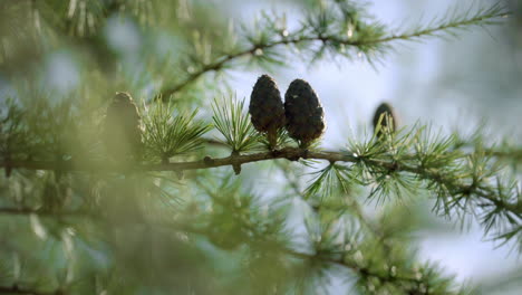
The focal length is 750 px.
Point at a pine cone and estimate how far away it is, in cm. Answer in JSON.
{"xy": [267, 108], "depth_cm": 31.7}
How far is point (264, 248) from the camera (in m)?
0.421
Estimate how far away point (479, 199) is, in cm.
32.9
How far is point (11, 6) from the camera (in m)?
0.399
